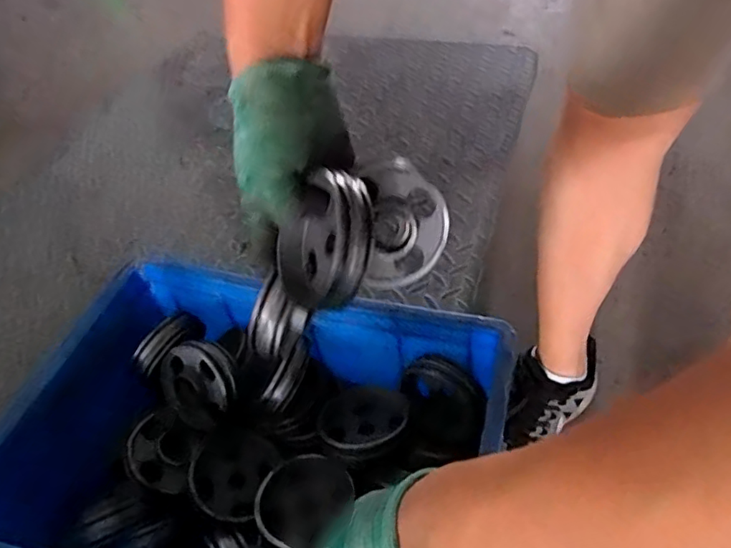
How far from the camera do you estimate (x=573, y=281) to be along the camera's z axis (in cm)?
62.5

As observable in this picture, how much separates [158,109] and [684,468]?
108.0 cm

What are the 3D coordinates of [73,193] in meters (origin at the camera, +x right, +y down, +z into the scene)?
(-0.445, -0.122, 0.901)

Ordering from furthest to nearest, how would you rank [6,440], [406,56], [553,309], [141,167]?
[406,56], [141,167], [553,309], [6,440]

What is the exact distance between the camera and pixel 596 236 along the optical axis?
58.2 centimetres

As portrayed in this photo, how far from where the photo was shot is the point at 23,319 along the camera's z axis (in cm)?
74.7

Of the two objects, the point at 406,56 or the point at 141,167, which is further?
the point at 406,56

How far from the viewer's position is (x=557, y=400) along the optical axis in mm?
698

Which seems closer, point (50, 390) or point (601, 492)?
point (601, 492)

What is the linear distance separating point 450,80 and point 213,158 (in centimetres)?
44.9

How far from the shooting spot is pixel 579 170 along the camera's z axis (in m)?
0.533

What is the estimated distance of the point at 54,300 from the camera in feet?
2.519

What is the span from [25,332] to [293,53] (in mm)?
565

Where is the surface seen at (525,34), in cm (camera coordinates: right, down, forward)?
(44.7, -66.1, 158.5)

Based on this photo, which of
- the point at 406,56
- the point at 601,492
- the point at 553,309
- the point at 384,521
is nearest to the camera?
the point at 601,492

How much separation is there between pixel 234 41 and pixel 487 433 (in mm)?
329

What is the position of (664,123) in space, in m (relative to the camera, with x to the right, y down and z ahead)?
(0.263, -0.131, 0.492)

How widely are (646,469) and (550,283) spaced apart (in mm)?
492

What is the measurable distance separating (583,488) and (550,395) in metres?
0.547

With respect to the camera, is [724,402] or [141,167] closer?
[724,402]

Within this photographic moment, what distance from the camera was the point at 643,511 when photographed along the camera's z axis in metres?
0.160

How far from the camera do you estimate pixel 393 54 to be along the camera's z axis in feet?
3.651

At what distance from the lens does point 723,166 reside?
3.572ft
